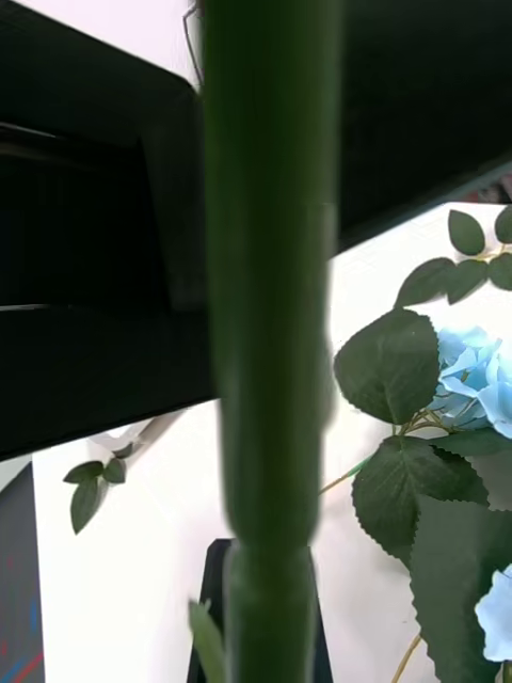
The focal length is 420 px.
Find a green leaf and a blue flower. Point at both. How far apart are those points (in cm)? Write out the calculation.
Green leaf: pixel (395, 366), depth: about 31.8 cm
Blue flower: pixel (495, 613), depth: about 18.1 cm
Offset in the image plane: about 10.0 cm
Depth offset = 31.8 - 18.1 = 13.7 cm
Total distance = sqrt(offset in the image plane^2 + depth offset^2) = sqrt(10.0^2 + 13.7^2) = 17.0 cm
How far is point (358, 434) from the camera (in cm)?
40.3
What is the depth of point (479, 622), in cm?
18.2
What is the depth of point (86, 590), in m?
0.488
